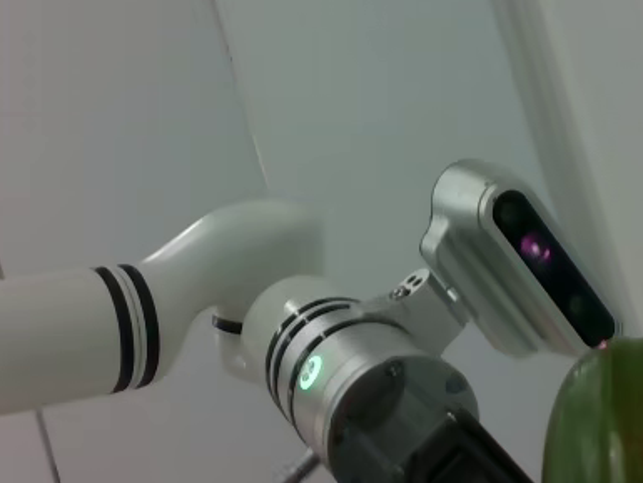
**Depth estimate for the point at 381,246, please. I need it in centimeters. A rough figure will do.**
approx. 135 cm

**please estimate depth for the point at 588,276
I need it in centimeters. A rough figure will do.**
approx. 42 cm

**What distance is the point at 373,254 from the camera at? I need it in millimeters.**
approx. 1353 mm

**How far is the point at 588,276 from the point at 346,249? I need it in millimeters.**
approx. 943 mm

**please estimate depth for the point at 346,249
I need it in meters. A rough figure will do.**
approx. 1.36 m

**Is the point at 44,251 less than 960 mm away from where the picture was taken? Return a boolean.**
false

